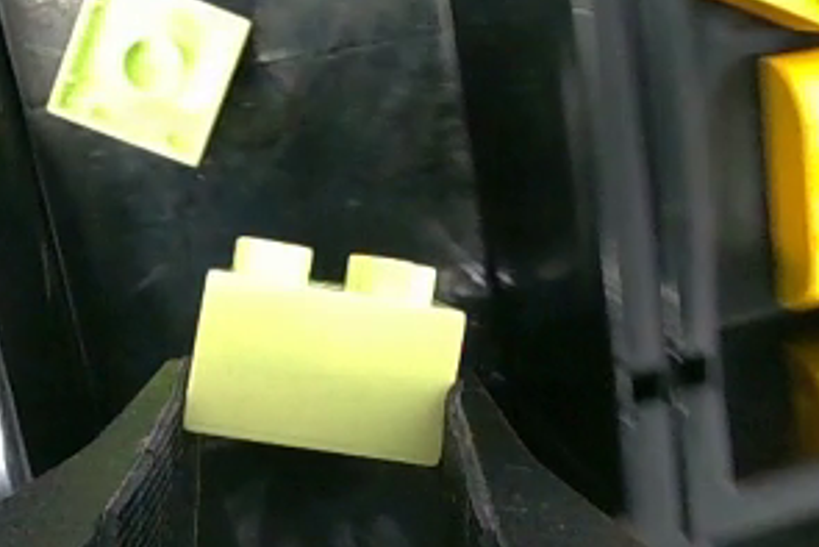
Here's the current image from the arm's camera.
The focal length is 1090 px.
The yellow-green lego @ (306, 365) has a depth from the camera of 13 centimetres.
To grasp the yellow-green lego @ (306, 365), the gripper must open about 2 centimetres.
